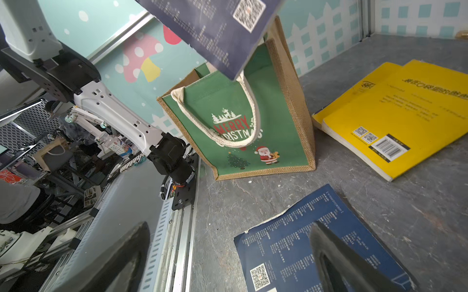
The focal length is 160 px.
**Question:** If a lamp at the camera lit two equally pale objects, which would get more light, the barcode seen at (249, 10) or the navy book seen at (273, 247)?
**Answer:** The barcode.

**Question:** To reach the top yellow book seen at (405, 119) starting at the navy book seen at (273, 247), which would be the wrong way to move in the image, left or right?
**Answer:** Left.

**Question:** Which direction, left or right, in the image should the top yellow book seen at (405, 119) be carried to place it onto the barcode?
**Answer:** Left.

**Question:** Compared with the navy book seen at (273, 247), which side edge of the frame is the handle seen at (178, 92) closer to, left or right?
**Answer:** Left.

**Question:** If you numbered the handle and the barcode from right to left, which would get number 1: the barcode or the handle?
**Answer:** The barcode.

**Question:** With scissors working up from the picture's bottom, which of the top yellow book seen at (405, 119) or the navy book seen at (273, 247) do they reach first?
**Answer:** The navy book.

